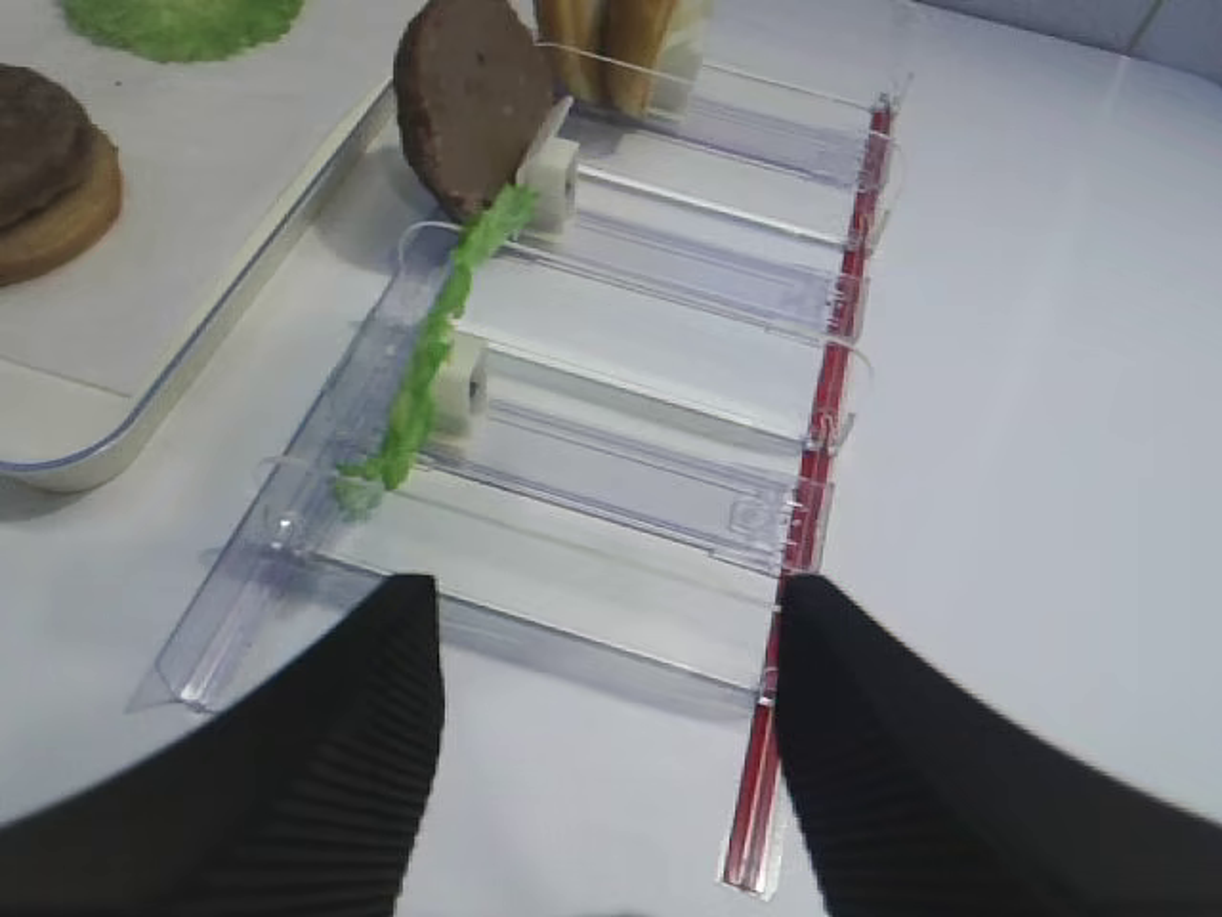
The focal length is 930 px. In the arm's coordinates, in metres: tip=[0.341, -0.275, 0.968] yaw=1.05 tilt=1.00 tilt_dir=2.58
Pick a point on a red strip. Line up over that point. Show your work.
Red strip: at (745, 868)
Spot straight below the gripper: (569, 878)
Gap right in the picture ~ 0.050 m
Gap up in the picture ~ 0.003 m
Picture right, in the arm's axes = (cos(yaw), sin(yaw)) = (cos(1.05), sin(1.05)) = (0.498, 0.867)
Picture up, in the arm's axes = (-sin(yaw), cos(yaw)) = (-0.867, 0.498)
Move = gap right * picture right + gap up * picture up = 0.050 * (0.498, 0.867) + 0.003 * (-0.867, 0.498) = (0.022, 0.045) m
Goal = tip + move = (0.341, -0.275) + (0.022, 0.045) = (0.363, -0.230) m
Length of the move = sqrt(0.022**2 + 0.045**2) = 0.050 m
Lined up already (within 0.02 m)? 0.050 >= 0.02, so no
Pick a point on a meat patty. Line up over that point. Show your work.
Meat patty: at (472, 77)
Spot straight below the gripper: (569, 878)
Gap right in the picture ~ -0.048 m
Gap up in the picture ~ 0.269 m
Picture right, in the arm's axes = (cos(yaw), sin(yaw)) = (cos(1.05), sin(1.05)) = (0.498, 0.867)
Picture up, in the arm's axes = (-sin(yaw), cos(yaw)) = (-0.867, 0.498)
Move = gap right * picture right + gap up * picture up = -0.048 * (0.498, 0.867) + 0.269 * (-0.867, 0.498) = (-0.257, 0.092) m
Goal = tip + move = (0.341, -0.275) + (-0.257, 0.092) = (0.084, -0.183) m
Length of the move = sqrt((-0.257)**2 + 0.092**2) = 0.273 m
Lined up already (within 0.02 m)? 0.273 >= 0.02, so no
